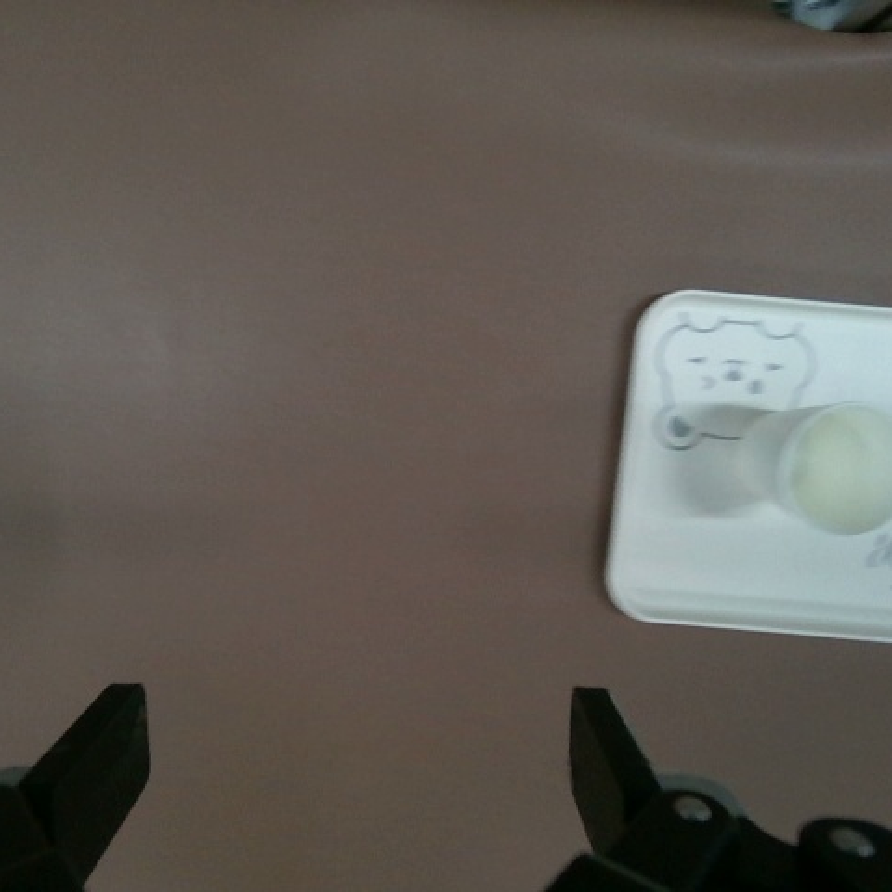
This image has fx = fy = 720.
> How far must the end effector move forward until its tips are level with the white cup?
0.29 metres
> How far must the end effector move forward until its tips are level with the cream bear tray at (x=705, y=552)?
0.32 metres
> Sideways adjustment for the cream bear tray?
right by 0.21 metres
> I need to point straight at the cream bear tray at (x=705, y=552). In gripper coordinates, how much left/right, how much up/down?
right by 0.21 metres / down by 0.03 metres
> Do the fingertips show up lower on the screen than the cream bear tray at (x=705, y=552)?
yes
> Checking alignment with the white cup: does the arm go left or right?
right
